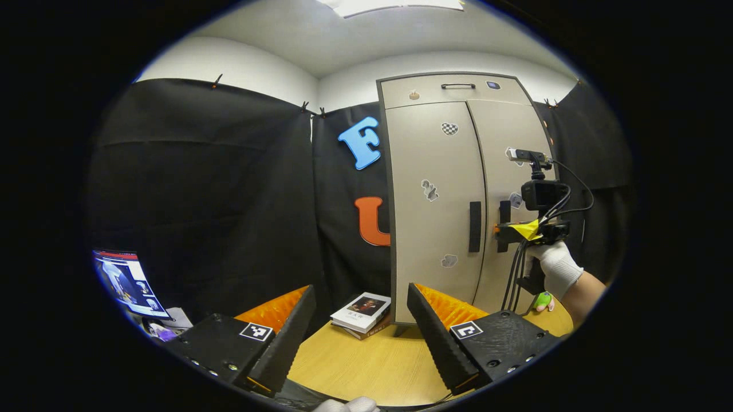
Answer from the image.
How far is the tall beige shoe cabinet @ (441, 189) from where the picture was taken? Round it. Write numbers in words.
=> Seventeen inches
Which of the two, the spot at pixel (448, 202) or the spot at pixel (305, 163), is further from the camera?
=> The spot at pixel (305, 163)
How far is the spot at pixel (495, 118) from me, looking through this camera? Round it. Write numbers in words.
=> Fourteen inches
